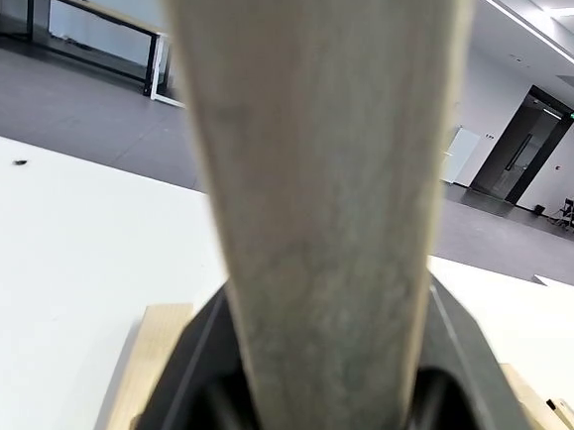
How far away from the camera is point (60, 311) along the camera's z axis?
0.863 ft

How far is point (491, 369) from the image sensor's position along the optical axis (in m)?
0.050

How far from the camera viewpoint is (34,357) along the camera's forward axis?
0.735 feet

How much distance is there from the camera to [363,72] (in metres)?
0.038

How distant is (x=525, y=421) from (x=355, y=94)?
0.185ft

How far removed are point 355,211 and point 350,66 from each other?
0.75 inches

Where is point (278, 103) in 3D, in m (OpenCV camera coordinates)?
(-0.001, -0.015, 0.040)

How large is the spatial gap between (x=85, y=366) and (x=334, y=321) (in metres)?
0.258

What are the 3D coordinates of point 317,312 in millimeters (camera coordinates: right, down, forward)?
(5, 16, 49)

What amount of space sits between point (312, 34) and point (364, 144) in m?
0.015

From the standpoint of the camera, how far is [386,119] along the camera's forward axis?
4.0 centimetres

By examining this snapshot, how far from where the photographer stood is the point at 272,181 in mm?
43

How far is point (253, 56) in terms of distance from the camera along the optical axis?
1.53 inches

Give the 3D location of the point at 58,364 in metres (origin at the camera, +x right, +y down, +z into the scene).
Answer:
(-0.165, 0.109, 0.225)

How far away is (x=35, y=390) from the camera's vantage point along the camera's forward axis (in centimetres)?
20.5

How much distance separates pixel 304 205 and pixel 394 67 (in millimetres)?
21

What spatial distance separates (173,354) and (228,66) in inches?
2.12

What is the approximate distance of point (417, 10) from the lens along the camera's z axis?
36 mm
